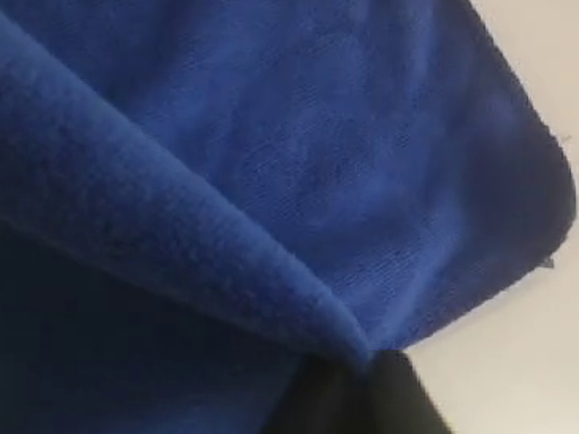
Please tell me the depth of pixel <565, 68> as seen from the camera. (Unit: cm)
Answer:
26.4 cm
Next, the distance between pixel <435, 83> and pixel <210, 124>. (Unit: cm)
Answer:
7.0 cm
How far off is pixel <495, 363> from whoever took this picture in cm?
Answer:
23.5 cm
Tell me the distance from the camera to pixel <352, 219>. (Unit: cm)
Answer:
21.1 cm
Distance of pixel <140, 110> from camera < 10 cm? True or false?
Answer:
false
Which has the larger distance to the camera, pixel <441, 426> or pixel <210, 124>?
Answer:
pixel <210, 124>
Given 10 cm, is pixel <435, 83> nearer the camera than that? True or false?
Answer:
false
distance pixel <565, 68> and pixel <352, 219>
(Unit: cm)
Answer:
10.8 cm
